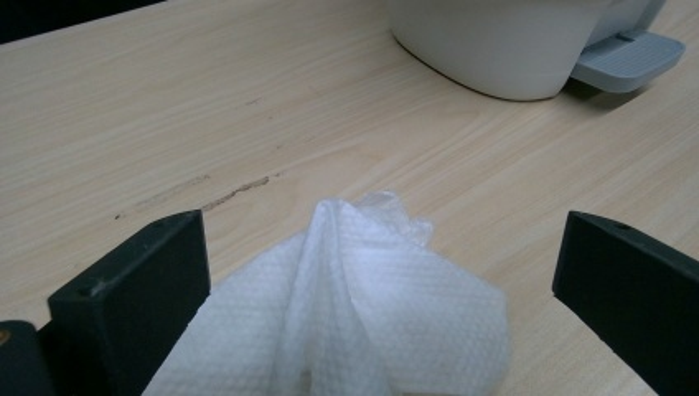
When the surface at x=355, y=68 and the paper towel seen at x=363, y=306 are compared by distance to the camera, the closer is the paper towel seen at x=363, y=306.
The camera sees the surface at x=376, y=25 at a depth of 338 mm.
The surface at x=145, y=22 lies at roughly 376 mm from the camera.
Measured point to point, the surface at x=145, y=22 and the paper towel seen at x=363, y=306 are 393 mm apart.
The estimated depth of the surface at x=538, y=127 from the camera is 232 mm.
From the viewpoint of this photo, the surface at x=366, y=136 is 235 mm away.
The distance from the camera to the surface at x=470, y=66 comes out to 248 mm.
